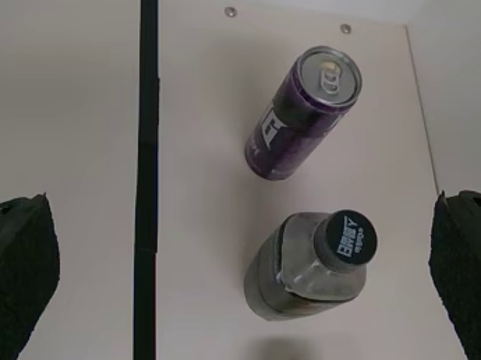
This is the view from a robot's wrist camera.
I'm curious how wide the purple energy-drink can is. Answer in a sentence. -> That'd be about 2.1 inches.
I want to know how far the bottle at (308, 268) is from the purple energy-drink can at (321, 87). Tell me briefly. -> 5.4 inches
